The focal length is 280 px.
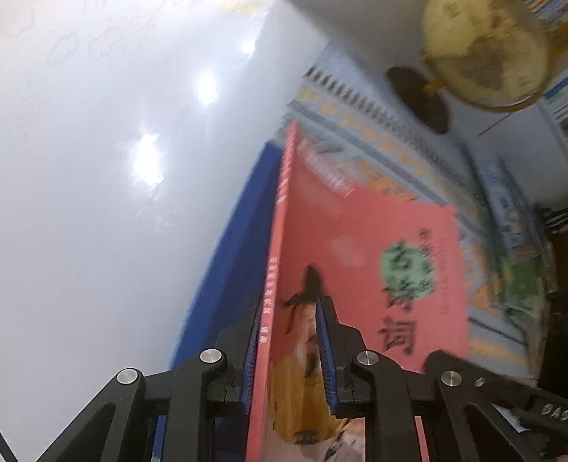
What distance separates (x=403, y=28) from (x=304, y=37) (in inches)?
7.83

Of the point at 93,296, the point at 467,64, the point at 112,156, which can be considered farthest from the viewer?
the point at 467,64

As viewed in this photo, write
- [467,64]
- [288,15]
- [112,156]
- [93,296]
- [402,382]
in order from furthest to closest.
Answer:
[288,15], [467,64], [112,156], [93,296], [402,382]

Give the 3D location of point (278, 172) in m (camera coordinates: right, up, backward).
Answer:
(-0.004, 0.043, -0.198)

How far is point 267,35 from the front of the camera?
0.948ft

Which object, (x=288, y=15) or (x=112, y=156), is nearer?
(x=112, y=156)

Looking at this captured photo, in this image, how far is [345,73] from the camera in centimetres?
31.5

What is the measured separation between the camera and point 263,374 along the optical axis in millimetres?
83

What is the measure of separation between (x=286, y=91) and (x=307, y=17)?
0.755 ft

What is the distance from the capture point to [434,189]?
0.302m

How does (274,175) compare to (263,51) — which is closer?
(274,175)

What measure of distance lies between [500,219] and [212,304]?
1.412 ft

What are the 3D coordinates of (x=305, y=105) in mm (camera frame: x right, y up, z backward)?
(21, 127, -259)

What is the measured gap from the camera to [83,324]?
0.418ft

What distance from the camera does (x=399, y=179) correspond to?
27.7 cm

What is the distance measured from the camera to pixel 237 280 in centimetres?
16.1

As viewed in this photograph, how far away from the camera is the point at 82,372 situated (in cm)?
11.6

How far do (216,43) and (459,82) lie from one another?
306 millimetres

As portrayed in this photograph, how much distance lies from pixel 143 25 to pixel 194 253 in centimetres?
28.0

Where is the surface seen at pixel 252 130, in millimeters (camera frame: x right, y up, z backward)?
(-27, 85, -223)

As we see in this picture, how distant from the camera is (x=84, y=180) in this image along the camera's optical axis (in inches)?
6.08

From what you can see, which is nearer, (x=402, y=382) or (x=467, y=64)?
(x=402, y=382)

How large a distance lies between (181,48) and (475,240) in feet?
1.405
